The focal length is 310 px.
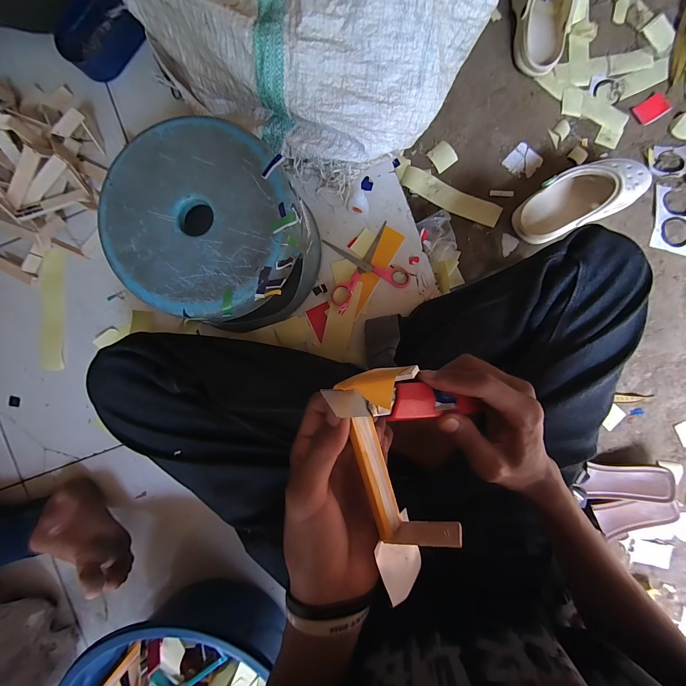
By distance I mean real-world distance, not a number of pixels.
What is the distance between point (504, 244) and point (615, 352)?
0.972 feet

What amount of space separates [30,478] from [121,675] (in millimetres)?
350

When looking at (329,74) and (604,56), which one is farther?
(604,56)

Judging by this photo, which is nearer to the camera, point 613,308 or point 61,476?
point 613,308

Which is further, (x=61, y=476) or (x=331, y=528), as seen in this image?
(x=61, y=476)

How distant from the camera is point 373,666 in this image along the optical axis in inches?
9.34

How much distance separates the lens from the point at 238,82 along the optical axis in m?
0.379

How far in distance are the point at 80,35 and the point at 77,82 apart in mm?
66

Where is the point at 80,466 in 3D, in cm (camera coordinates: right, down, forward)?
(-45.3, 21.3, 53.4)

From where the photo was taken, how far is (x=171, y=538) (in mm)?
549

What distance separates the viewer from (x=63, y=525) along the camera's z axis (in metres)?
0.475

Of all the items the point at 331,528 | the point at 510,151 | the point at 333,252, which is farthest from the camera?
the point at 510,151

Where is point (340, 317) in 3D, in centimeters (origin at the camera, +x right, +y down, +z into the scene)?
(-0.4, -4.1, 50.2)

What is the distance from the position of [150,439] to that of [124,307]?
0.288 m

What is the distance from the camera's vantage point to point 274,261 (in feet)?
1.134

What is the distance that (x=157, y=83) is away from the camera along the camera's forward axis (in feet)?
1.644

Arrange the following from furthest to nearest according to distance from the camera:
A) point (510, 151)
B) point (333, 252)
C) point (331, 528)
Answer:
point (510, 151) > point (333, 252) > point (331, 528)

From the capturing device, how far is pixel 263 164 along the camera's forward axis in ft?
1.123

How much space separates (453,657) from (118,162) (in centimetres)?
57.0

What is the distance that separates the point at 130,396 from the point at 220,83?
0.397 meters

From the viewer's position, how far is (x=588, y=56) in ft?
2.056

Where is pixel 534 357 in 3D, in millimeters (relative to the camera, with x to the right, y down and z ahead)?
(239, 18, 385)

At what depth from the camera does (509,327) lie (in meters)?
0.403
